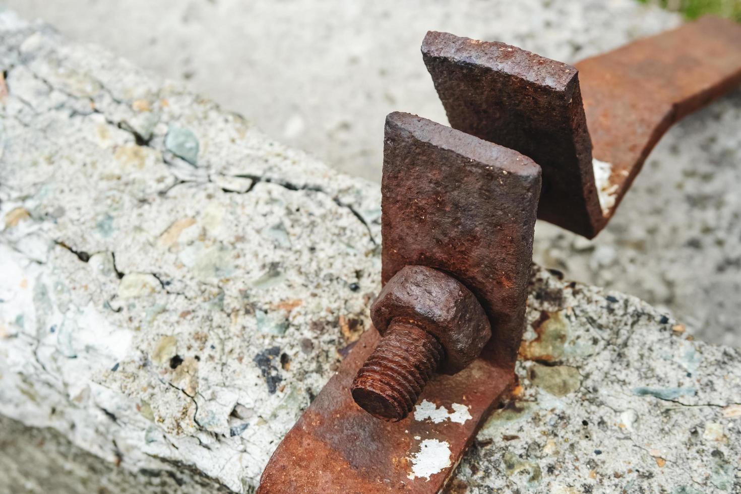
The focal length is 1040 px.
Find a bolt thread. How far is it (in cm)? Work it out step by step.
Position in the image: (397, 371)
Endpoints: (370, 413), (423, 329)
Size in pixels = √((423 - 370)² + (413 - 329)²) = 99 px
Real size ≈ 1.7 cm
Depth = focal length × real size / size in pixels = 1040 × 1.7 / 99 = 17.9 cm
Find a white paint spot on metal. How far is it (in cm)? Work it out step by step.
Position in the image: (604, 185)
Endpoints: (598, 159), (609, 213)
Size in pixels = √((609 - 598)² + (213 - 159)²) = 55 px
Real size ≈ 1.2 cm
Depth = focal length × real size / size in pixels = 1040 × 1.2 / 55 = 22.7 cm
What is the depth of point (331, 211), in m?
0.228
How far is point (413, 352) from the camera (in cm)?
18.1
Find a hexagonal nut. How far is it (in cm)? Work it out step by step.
Position in the image: (436, 312)
Endpoints: (388, 282), (485, 344)
Size in pixels = √((485 - 388)² + (344 - 282)²) = 115 px
Real size ≈ 2.0 cm
Depth = focal length × real size / size in pixels = 1040 × 2.0 / 115 = 18.1 cm
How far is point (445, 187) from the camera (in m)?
0.178
